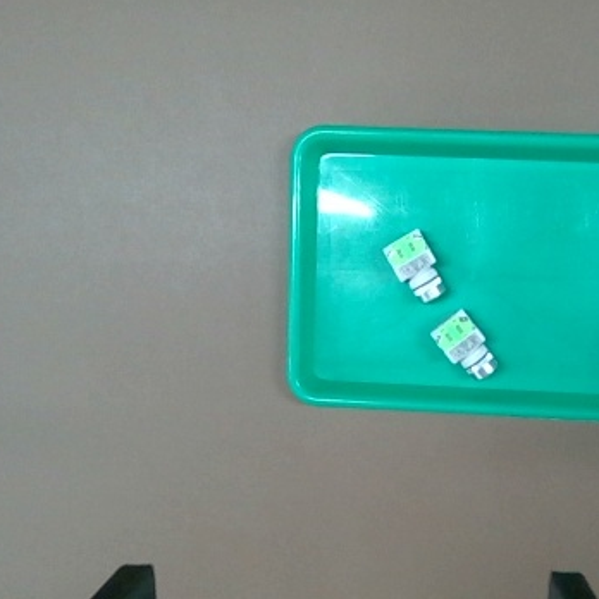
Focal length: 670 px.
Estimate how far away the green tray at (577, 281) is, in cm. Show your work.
Actual size ≈ 25.0 cm
Edges: (476, 413), (484, 133)
Size in the image = √((484 - 476)² + (413 - 133)²) = 280 px
Depth = focal length · actual size / size in the image = 670 · 25.0 / 280 = 59.8 cm
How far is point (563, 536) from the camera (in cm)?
65.8
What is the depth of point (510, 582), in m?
0.67
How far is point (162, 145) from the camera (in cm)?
61.8
